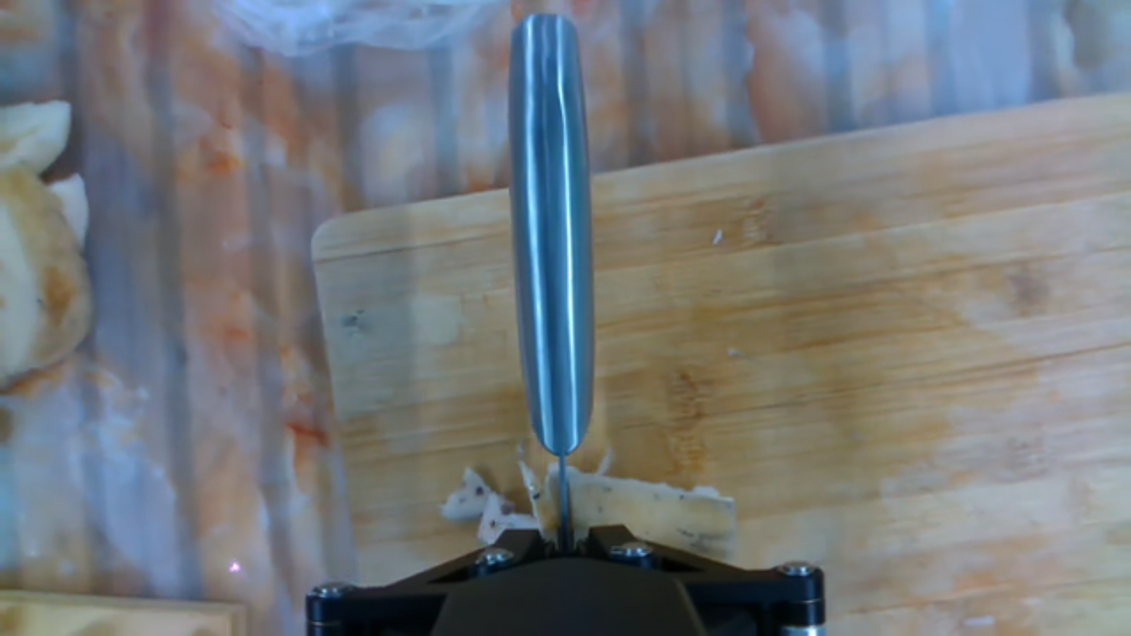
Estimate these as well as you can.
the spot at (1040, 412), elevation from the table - 18mm
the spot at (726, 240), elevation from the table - 17mm
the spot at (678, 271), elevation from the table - 17mm
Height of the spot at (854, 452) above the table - 18mm
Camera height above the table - 324mm
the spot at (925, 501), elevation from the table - 18mm
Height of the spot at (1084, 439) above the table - 18mm
